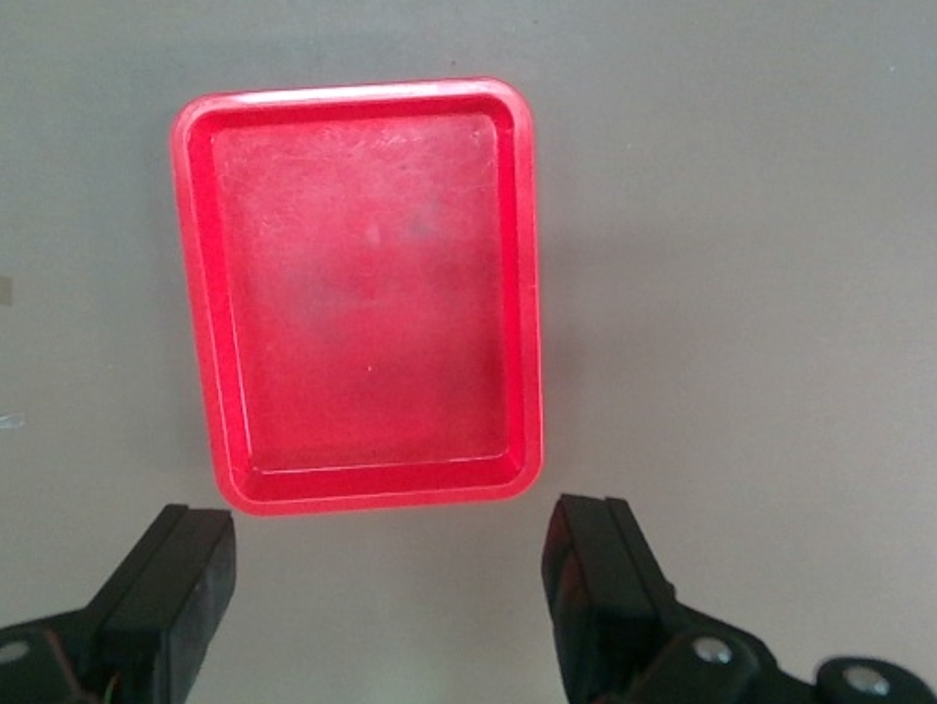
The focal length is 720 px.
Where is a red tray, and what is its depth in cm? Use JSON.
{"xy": [360, 219], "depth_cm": 56.0}
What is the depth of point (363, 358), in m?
0.584
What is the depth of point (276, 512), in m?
0.580
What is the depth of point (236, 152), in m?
0.546
